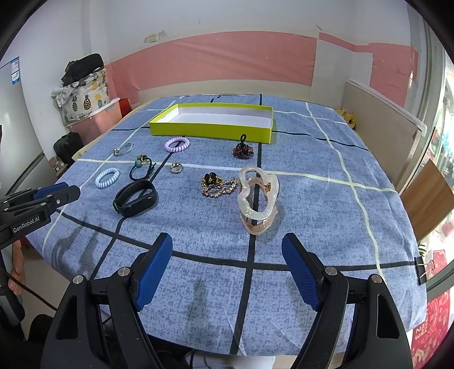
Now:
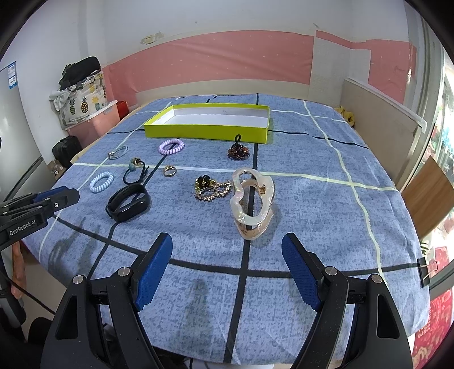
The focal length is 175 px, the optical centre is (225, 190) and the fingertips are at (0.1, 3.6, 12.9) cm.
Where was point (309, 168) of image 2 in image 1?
[310, 168]
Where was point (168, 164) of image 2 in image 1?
[174, 162]
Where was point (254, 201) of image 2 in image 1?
[259, 198]
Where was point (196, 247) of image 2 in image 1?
[204, 241]
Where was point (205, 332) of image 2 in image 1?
[213, 323]
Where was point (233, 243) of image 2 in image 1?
[239, 238]
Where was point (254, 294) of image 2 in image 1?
[260, 286]
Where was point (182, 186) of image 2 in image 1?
[189, 183]
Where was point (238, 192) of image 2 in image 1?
[244, 189]
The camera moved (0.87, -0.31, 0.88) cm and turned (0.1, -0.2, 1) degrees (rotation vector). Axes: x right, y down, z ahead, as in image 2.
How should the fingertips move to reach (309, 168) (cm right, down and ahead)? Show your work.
In image 1: (310, 168)
Lens distortion: small
Corrected for the turn = (310, 168) rotated by (-0.1, 0.2, -1) degrees = (310, 167)
Shift in x = 310 - 309 = 1 px, too small to triangulate
Estimated depth ≈ 26.6 cm
Right of the camera ≈ 13.9 cm
Down from the camera ≈ -3.8 cm
From the fingertips = (right, down, depth) - fingertips = (13.9, -3.8, 26.6) - (0.1, 3.6, 12.9) = (13.8, -7.4, 13.7) cm
Between the fingers? no
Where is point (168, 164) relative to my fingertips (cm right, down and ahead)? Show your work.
In image 1: (174, 162)
Lens distortion: small
Corrected for the turn = (174, 162) rotated by (-0.1, 0.2, -1) degrees = (174, 163)
Shift in x = 174 - 168 = 6 px, too small to triangulate
Estimated depth ≈ 28.5 cm
Right of the camera ≈ -9.8 cm
Down from the camera ≈ -4.5 cm
From the fingertips = (right, down, depth) - fingertips = (-9.8, -4.5, 28.5) - (0.1, 3.6, 12.9) = (-9.9, -8.1, 15.6) cm
Between the fingers? no
